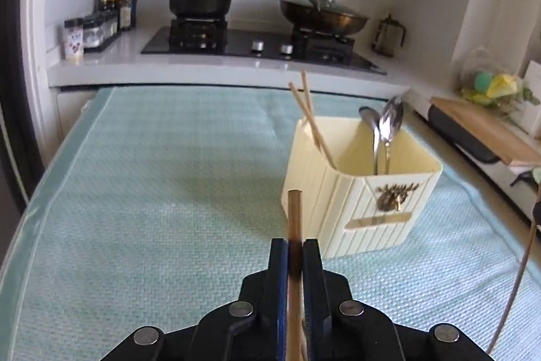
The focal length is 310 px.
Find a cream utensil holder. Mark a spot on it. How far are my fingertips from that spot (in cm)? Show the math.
Where the fingertips would meet: at (290, 250), depth ~ 13.1 cm
Cream utensil holder: at (356, 212), depth ~ 32.0 cm
Forward = object depth - fingertip depth = 32.0 - 13.1 = 18.9 cm
Right of the fingertips ~ 6.9 cm
Down from the fingertips ~ 1.0 cm
Total distance = sqrt(forward**2 + right**2 + down**2) = sqrt(18.9**2 + 6.9**2 + 1.0**2) = 20.1 cm
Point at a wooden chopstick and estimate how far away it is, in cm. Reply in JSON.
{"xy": [295, 196], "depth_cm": 14.4}
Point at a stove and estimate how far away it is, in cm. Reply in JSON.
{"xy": [185, 37], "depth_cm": 83.4}
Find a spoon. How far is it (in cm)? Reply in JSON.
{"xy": [369, 115], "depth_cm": 40.8}
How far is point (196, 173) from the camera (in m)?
0.45
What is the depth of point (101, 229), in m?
0.32
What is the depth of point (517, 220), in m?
0.50
